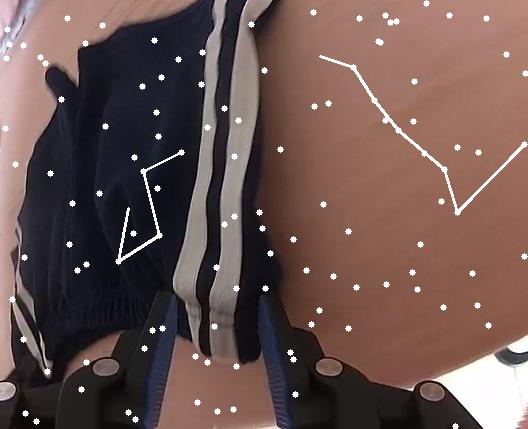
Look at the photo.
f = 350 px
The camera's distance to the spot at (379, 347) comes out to 9.8 cm.
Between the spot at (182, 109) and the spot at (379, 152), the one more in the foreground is the spot at (379, 152).
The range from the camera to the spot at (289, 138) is 12.7 cm.
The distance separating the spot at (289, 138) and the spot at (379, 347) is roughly 7.9 cm.
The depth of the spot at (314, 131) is 12.2 cm.
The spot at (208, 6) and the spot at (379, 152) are 11.0 cm apart.
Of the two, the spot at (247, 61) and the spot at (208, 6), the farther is the spot at (208, 6).
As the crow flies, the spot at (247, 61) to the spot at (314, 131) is 3.8 cm.
